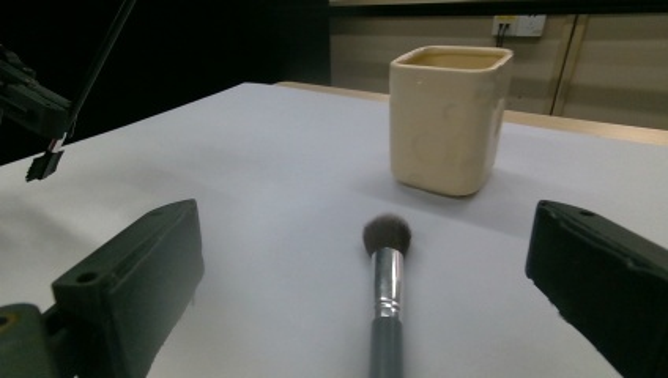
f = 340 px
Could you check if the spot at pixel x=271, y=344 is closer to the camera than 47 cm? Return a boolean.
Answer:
true
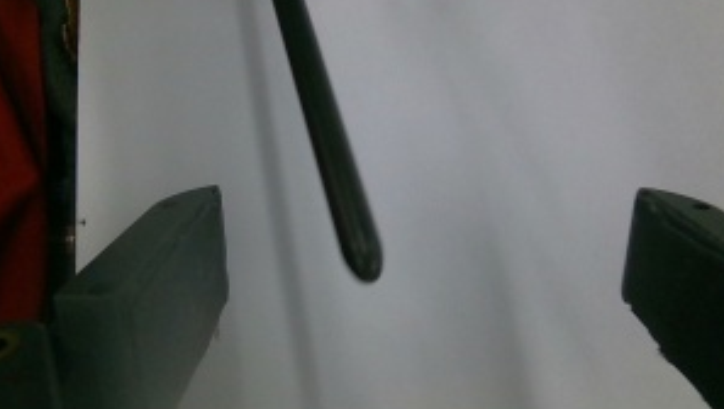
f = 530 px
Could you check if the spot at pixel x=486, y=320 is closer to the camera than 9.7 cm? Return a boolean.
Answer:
false
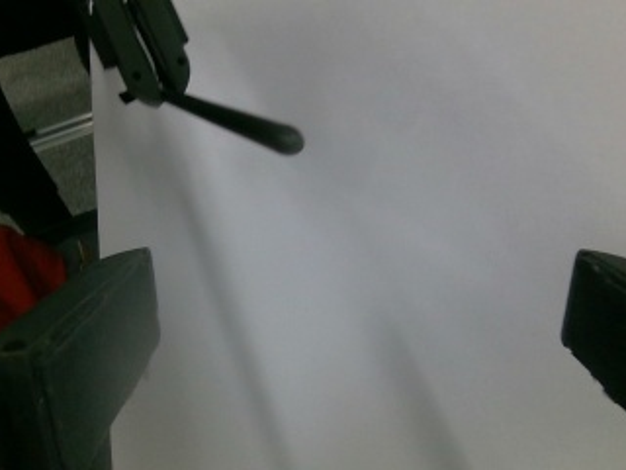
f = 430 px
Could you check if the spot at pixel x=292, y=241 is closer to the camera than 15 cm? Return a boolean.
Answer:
false
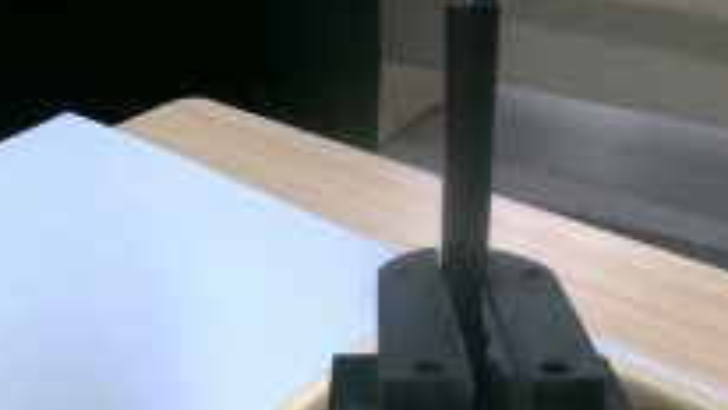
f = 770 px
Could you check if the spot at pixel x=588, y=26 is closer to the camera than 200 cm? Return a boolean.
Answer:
true
